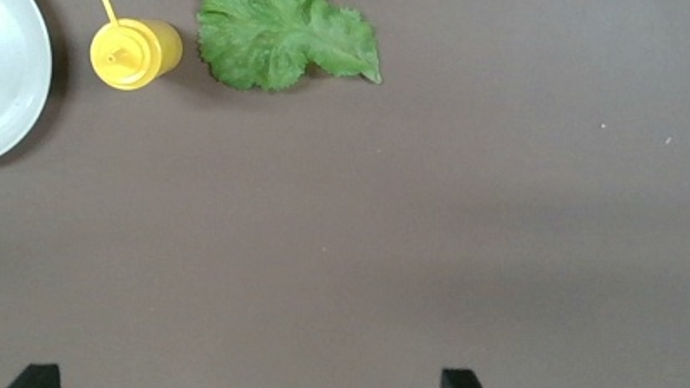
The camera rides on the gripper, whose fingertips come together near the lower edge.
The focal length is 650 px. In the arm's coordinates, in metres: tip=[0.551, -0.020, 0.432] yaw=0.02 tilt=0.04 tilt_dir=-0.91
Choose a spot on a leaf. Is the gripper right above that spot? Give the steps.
Leaf: pixel (267, 20)
Spot straight below the gripper: (271, 145)
Offset right in the image ≈ -0.002 m
Offset up in the image ≈ 0.111 m
Image right, in the arm's axes = (cos(yaw), sin(yaw)) = (cos(0.02), sin(0.02)) = (1.000, 0.020)
Image up, in the arm's axes = (-sin(yaw), cos(yaw)) = (-0.020, 1.000)
Move = offset right · image right + offset up · image up = -0.002 · (1.000, 0.020) + 0.111 · (-0.020, 1.000) = (-0.004, 0.111) m
Goal = tip + move = (0.551, -0.020) + (-0.004, 0.111) = (0.547, 0.091) m
Distance to move = √((-0.004)² + 0.111²) = 0.111 m
Lined up (within 0.02 m)? 0.111 ≥ 0.02, so no
